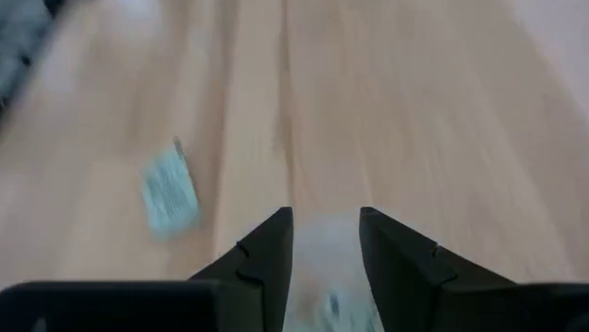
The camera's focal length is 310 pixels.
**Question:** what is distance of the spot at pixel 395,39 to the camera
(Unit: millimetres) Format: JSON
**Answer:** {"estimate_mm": 248}

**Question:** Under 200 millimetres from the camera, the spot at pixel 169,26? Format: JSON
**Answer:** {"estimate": false}

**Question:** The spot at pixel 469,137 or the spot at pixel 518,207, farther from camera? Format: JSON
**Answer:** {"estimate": "spot at pixel 469,137"}

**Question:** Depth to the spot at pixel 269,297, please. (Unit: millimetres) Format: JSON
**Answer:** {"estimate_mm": 64}

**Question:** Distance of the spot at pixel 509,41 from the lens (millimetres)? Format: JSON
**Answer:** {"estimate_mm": 235}

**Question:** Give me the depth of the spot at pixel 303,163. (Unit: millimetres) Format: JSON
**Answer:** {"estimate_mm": 197}

